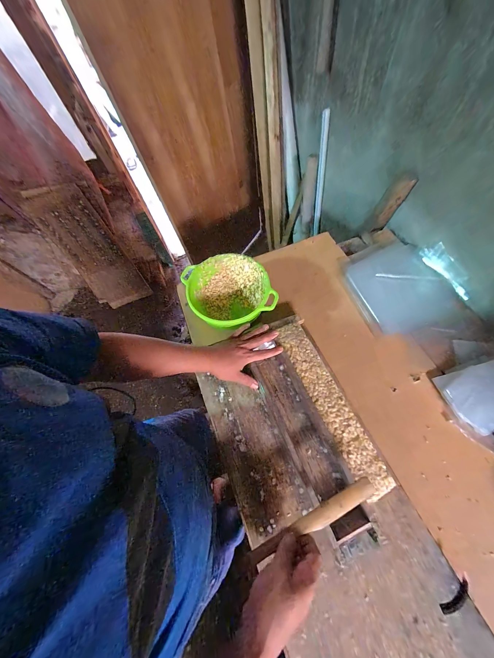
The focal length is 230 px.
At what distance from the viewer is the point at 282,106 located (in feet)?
3.326

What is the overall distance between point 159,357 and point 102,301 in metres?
1.554

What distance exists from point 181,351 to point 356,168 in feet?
3.645

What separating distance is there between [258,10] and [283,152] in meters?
0.456

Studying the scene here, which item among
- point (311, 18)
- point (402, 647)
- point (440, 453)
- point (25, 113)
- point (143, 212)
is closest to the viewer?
point (402, 647)

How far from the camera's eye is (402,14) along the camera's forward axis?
0.536 meters

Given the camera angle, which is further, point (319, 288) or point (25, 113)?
point (25, 113)

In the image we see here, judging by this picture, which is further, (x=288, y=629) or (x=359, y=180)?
(x=359, y=180)

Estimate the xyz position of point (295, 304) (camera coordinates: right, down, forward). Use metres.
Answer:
(0.140, -0.071, 0.671)

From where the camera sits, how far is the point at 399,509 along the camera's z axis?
1.416ft

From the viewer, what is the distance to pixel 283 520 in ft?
1.403

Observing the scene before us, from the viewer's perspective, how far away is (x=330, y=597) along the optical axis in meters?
0.384

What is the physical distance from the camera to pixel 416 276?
2.116 feet

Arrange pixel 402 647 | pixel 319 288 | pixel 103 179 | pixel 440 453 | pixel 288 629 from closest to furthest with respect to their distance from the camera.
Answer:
pixel 288 629
pixel 402 647
pixel 440 453
pixel 319 288
pixel 103 179

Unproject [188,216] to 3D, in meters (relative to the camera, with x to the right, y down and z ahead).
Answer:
(-0.497, -0.952, 1.986)

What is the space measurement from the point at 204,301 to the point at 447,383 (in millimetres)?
629

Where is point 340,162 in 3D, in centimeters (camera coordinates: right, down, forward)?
(40.6, -72.3, 101.6)

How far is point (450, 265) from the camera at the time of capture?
2.132ft

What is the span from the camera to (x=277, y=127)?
3.505ft

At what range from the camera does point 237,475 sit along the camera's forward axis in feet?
1.530

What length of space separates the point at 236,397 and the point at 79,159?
4.508 feet

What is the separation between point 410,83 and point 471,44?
0.459 ft

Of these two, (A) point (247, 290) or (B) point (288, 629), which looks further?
(A) point (247, 290)
